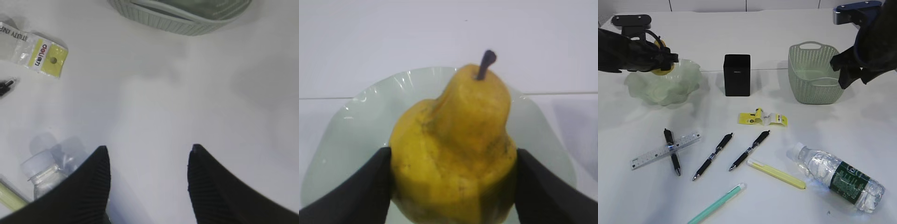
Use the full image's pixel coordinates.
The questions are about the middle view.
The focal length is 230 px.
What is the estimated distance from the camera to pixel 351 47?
0.362 meters

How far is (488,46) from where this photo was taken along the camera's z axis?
366 mm

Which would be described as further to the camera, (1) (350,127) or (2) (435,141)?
(1) (350,127)

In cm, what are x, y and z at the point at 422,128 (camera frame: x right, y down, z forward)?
(-1.1, 1.0, 9.6)

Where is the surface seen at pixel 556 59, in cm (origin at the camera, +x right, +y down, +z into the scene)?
(16.3, -6.9, 34.9)

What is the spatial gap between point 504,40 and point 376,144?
0.846ft

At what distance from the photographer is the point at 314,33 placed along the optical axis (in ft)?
1.248

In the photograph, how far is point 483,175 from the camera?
9.2 cm

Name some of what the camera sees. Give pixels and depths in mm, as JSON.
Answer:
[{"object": "plate", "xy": [343, 135], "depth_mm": 215}, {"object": "pear", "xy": [455, 149], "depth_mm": 89}]

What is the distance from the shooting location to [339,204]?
2.79 inches

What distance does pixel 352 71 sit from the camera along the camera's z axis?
0.331 meters

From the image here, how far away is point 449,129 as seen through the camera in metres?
0.087

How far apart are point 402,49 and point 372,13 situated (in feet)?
0.377

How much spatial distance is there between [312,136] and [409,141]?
22.4 cm

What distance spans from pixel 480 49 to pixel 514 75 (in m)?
0.072

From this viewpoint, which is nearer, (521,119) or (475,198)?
(475,198)

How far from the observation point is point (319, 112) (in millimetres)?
288

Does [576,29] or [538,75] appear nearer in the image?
[538,75]
